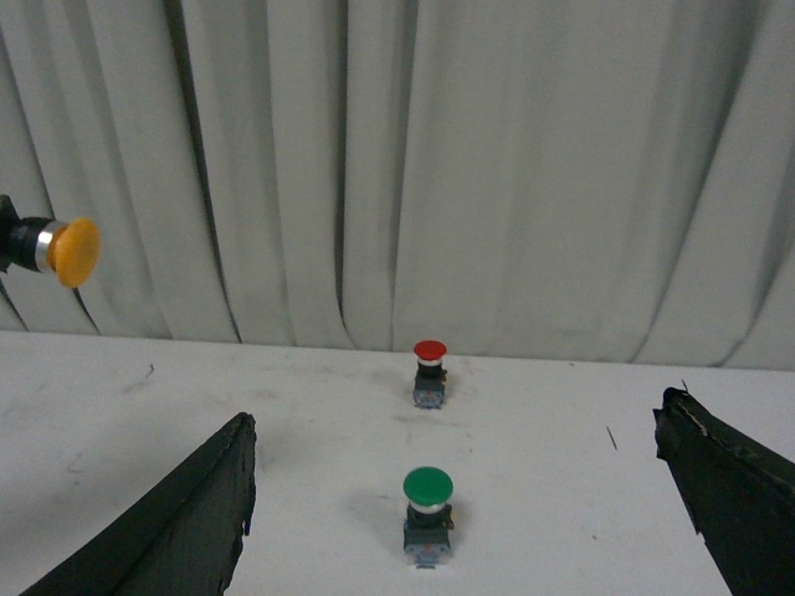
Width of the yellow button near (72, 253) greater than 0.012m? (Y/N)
Y
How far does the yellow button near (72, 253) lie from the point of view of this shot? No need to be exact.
26cm
